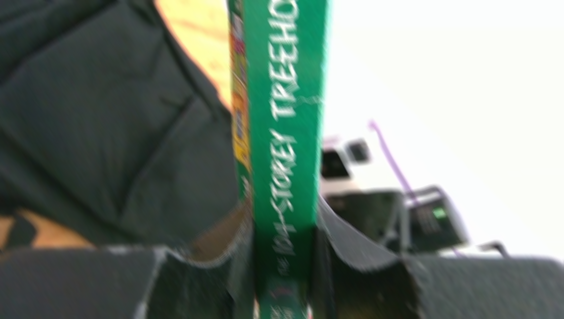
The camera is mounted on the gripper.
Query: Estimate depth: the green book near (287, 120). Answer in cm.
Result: About 8.4 cm.
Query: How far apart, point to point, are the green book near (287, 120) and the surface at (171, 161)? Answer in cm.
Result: About 32.4 cm.
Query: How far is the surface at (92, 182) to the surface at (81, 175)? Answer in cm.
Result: About 1.2 cm.
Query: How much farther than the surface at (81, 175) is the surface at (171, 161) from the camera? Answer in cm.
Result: About 11.4 cm.
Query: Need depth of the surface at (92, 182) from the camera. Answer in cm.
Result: About 26.5 cm.
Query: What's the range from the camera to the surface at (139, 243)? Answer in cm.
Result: About 29.8 cm.
